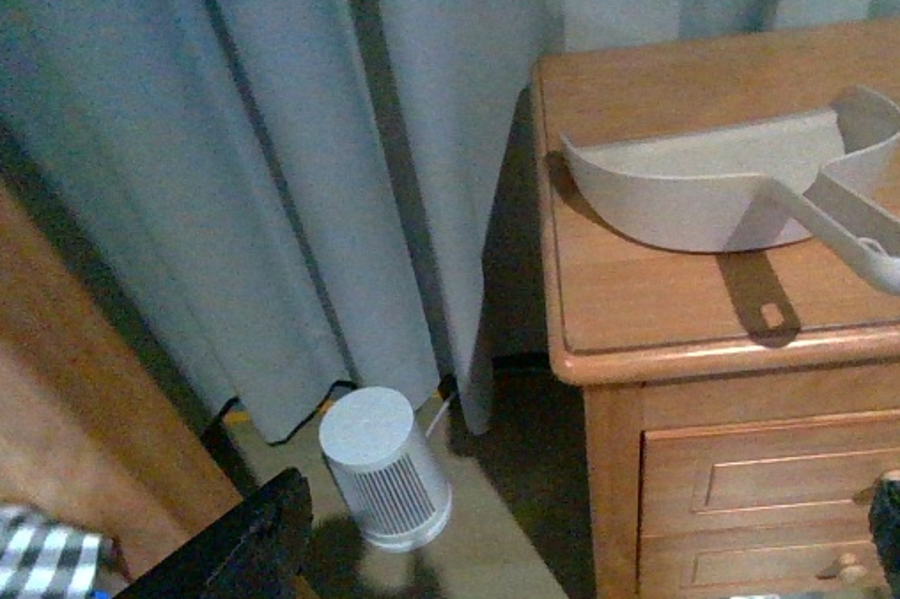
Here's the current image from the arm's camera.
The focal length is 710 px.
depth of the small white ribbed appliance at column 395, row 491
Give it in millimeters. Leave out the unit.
799
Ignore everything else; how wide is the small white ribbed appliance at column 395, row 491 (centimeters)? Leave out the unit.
11.0
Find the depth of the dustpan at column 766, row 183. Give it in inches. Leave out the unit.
15.4
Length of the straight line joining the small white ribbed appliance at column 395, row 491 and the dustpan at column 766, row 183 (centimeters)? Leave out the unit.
55.6
